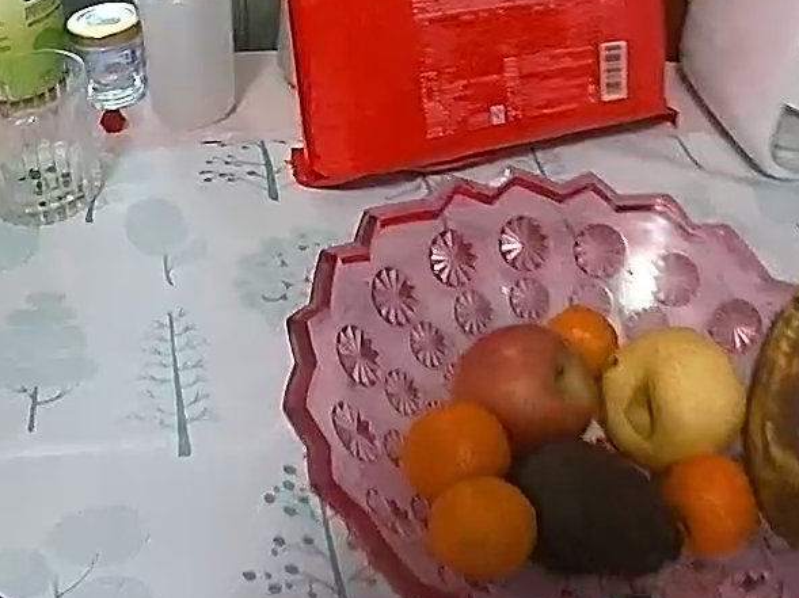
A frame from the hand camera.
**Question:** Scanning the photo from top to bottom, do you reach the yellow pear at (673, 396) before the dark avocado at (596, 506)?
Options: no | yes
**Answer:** yes

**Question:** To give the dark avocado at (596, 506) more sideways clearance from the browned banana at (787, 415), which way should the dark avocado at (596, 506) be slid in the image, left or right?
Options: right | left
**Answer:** left

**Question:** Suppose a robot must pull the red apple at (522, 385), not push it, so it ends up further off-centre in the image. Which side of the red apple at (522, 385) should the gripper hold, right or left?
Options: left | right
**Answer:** right

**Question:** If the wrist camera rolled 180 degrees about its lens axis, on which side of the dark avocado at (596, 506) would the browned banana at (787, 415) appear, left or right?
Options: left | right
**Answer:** left

